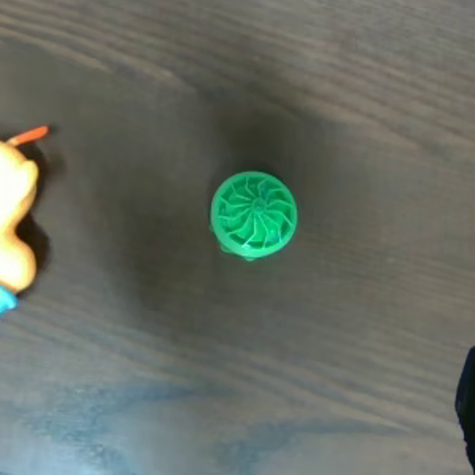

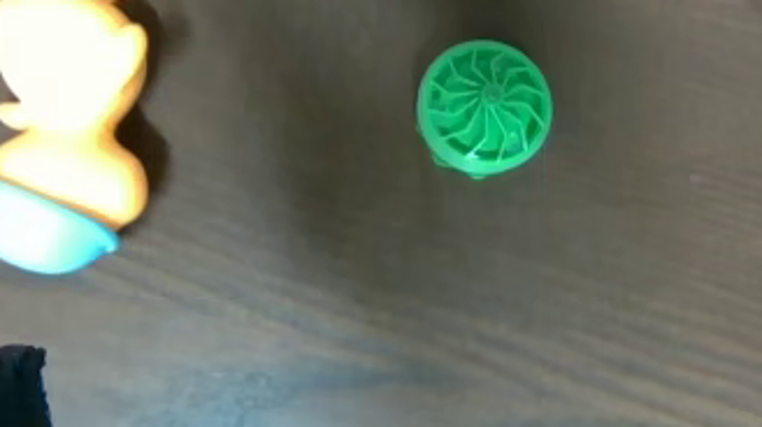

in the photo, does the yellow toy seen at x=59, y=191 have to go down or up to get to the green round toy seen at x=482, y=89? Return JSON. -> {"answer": "up"}
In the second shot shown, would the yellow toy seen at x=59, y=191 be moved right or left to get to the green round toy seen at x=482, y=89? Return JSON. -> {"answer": "right"}
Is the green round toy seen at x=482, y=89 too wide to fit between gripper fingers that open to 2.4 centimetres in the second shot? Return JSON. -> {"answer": true}
